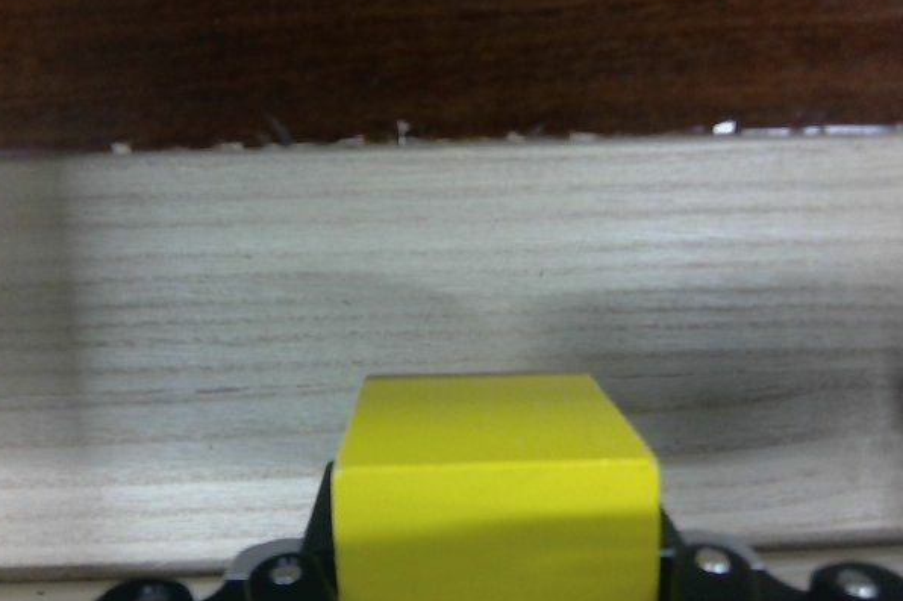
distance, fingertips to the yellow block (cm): 5.4
